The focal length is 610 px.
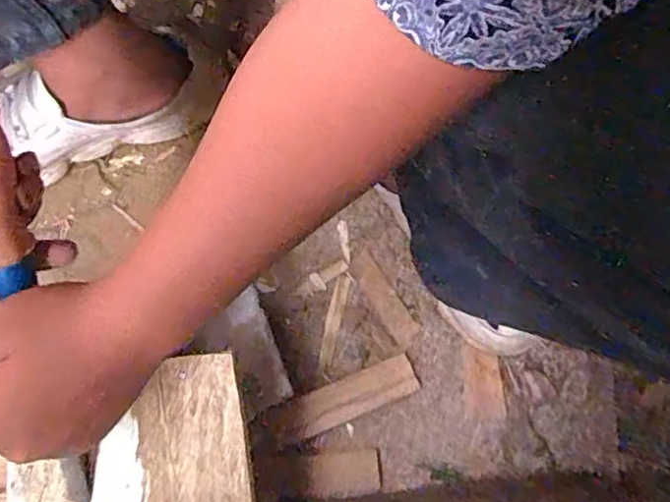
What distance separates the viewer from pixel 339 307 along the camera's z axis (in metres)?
0.582

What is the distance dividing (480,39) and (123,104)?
0.369 m

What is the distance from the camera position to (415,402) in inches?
22.47

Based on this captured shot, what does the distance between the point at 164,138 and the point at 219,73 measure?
0.092 metres

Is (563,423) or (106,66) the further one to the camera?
(563,423)

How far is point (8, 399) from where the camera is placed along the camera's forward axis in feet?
0.972

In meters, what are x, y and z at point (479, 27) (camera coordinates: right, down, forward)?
(0.049, -0.077, 0.206)

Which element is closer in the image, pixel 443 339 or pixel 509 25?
pixel 509 25

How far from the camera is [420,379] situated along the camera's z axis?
1.886 ft

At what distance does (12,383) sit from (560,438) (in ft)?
1.509

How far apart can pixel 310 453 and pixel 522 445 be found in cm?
18.6

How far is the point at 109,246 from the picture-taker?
1.838 feet

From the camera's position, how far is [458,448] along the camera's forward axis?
0.571 m

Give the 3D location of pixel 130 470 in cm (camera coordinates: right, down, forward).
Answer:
(-13.5, 14.2, 40.4)

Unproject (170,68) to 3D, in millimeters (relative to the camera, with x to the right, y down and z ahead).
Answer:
(-140, -156, 491)

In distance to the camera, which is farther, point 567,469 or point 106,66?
point 567,469

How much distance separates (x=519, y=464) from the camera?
0.568 meters

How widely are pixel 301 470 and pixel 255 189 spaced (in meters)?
0.335

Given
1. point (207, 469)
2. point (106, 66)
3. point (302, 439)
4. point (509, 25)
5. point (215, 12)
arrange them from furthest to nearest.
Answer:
point (215, 12), point (302, 439), point (106, 66), point (207, 469), point (509, 25)

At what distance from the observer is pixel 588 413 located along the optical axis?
22.80 inches

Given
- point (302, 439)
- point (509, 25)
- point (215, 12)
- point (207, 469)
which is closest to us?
point (509, 25)

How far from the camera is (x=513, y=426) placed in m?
0.575

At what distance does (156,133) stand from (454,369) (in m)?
0.354
